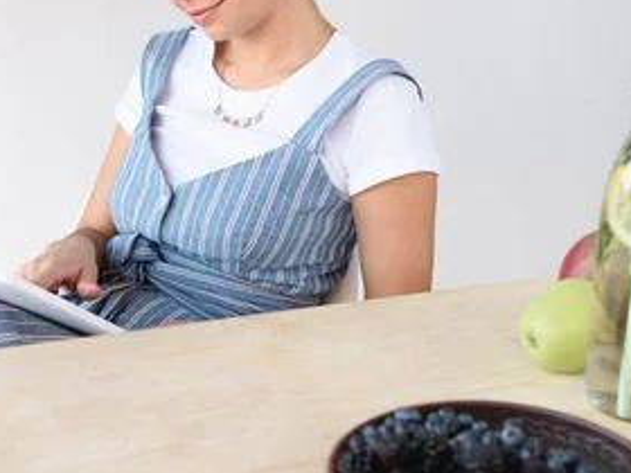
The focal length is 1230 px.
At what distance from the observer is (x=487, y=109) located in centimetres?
286

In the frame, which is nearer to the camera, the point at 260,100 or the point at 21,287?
the point at 21,287

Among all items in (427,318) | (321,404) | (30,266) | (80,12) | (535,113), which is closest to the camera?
(321,404)

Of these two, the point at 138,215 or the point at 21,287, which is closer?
the point at 21,287

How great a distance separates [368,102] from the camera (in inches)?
64.1

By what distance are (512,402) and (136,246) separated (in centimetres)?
79

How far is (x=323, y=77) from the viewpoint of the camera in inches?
66.3

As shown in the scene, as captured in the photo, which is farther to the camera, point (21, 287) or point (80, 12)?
point (80, 12)

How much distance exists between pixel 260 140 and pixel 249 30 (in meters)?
0.16

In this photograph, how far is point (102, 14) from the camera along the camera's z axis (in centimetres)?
242

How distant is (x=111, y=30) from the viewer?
2.43m

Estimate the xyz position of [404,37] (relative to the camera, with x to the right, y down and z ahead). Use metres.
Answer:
(0.20, -0.44, 2.71)

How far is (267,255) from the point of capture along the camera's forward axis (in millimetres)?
1637

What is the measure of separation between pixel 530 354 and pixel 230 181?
606mm

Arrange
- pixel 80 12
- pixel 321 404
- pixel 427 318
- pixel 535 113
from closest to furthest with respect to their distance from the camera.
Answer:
pixel 321 404
pixel 427 318
pixel 80 12
pixel 535 113

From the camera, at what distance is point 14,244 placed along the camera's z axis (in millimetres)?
2507

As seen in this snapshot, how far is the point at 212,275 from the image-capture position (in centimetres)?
165

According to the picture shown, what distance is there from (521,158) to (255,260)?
1438mm

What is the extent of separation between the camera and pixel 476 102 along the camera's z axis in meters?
2.84

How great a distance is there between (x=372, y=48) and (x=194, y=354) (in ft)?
5.51

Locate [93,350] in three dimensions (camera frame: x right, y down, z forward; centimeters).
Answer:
(-20, 10, 111)

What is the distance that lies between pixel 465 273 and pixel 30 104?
1.14 metres

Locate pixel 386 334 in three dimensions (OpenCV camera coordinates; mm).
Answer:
(67, 94, 1187)
